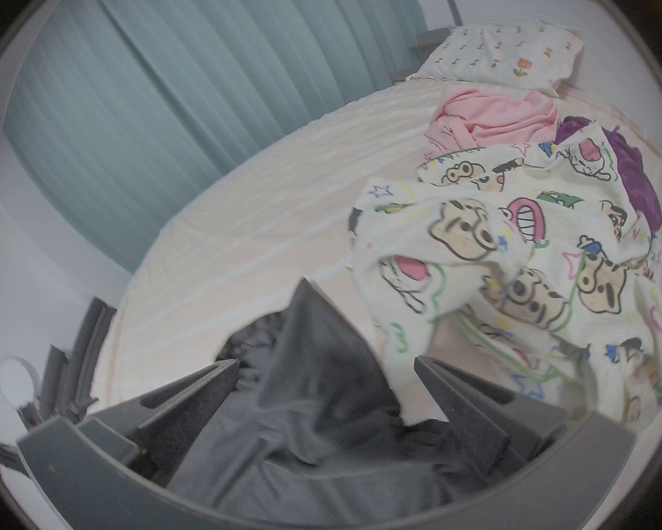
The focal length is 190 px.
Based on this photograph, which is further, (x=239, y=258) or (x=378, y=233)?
(x=239, y=258)

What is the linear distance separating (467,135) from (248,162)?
0.896 meters

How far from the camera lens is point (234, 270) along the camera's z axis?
0.922 ft

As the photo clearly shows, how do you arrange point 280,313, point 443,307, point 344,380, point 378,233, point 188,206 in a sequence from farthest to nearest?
point 188,206 > point 280,313 > point 378,233 > point 344,380 > point 443,307

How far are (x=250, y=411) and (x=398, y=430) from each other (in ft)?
0.387

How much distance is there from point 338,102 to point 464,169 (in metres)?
1.182

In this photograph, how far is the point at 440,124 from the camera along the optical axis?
20.3 cm

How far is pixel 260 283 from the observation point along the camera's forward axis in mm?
237

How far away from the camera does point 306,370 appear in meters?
0.139

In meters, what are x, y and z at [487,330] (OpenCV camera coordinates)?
(0.091, 0.037, 0.090)

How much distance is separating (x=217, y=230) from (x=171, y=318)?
9.11 inches

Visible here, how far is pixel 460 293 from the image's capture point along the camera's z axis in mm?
93

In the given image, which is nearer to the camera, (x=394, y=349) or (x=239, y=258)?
(x=394, y=349)

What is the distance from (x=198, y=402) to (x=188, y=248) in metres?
0.554

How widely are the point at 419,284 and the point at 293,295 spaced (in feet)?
0.391

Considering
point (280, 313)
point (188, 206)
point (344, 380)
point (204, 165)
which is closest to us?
point (344, 380)

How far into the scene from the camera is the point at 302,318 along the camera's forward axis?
0.165 metres

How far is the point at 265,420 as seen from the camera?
12.5 centimetres

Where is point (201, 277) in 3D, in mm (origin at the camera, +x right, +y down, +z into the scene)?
(-249, 24, 325)

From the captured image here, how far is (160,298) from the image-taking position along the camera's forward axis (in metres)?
0.374

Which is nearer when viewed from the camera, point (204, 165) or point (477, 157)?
point (477, 157)

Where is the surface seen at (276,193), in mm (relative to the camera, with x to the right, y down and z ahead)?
(-116, -154, 388)

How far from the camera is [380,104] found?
534mm
